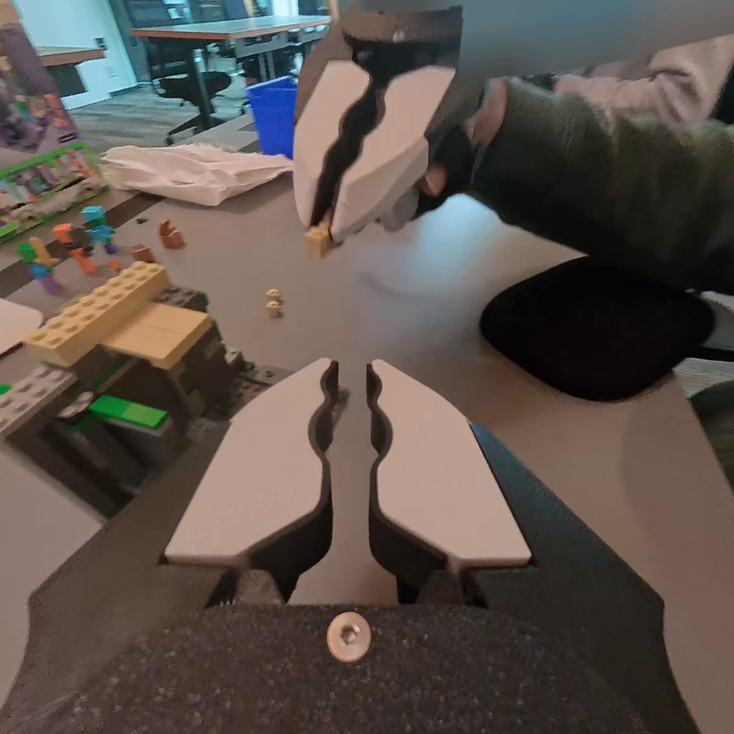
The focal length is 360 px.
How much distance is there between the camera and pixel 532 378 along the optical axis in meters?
0.26

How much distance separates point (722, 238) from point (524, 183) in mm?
147

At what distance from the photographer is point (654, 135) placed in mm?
259

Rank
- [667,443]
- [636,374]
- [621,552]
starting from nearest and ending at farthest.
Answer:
[621,552] → [667,443] → [636,374]

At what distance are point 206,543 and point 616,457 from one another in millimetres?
235

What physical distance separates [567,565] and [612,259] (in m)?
0.32

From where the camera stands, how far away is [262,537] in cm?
6.3

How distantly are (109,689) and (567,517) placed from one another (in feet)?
0.25

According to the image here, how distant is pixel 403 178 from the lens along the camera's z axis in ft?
0.54

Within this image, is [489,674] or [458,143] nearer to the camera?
[489,674]

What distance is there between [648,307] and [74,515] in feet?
1.35

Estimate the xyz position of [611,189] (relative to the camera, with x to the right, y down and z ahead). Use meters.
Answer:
(0.170, -0.123, 0.267)

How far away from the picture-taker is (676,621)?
6.07 inches

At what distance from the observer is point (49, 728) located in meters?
0.04

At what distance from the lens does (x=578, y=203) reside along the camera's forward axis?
0.898 feet

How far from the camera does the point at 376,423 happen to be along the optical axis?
10.1 cm

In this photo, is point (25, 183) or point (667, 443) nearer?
point (667, 443)

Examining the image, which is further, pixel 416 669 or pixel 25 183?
pixel 25 183

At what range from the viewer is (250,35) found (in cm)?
264.6

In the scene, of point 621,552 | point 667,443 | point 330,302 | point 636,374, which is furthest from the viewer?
point 330,302

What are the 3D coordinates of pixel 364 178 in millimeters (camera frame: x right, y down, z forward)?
(-2, -78, 156)

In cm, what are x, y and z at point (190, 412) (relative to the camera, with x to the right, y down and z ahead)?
(-10.7, 2.8, 21.2)

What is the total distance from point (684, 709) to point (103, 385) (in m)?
0.20
